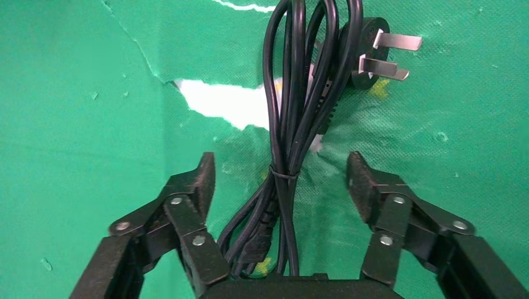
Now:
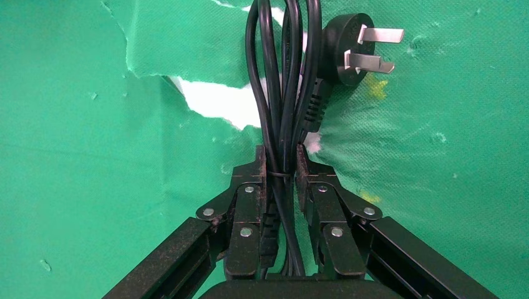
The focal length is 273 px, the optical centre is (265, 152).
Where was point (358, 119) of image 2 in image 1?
[359, 119]
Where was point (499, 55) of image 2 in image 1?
[501, 54]
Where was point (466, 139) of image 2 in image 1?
[468, 138]
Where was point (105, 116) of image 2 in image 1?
[105, 116]
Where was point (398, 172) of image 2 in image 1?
[399, 171]
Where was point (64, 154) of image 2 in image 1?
[64, 154]
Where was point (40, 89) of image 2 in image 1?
[40, 88]
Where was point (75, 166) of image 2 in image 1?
[76, 165]
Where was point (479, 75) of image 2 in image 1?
[481, 74]
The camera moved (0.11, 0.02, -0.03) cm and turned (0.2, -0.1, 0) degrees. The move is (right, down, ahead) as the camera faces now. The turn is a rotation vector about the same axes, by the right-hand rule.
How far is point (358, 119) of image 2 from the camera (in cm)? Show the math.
In image 1: (359, 119)
Lens distortion: small
Corrected for the turn = (359, 119) rotated by (-0.2, 0.1, 0) degrees = (359, 120)
Disparity in x = 359 - 358 = 1 px, too small to triangulate
Depth ~ 16.7 cm
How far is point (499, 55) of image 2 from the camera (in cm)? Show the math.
In image 1: (501, 54)
Lens distortion: small
Corrected for the turn = (501, 54) rotated by (-0.2, 0.1, 0) degrees = (502, 55)
Disparity in x = 502 - 499 = 3 px, too small to triangulate
Depth ~ 14.2 cm
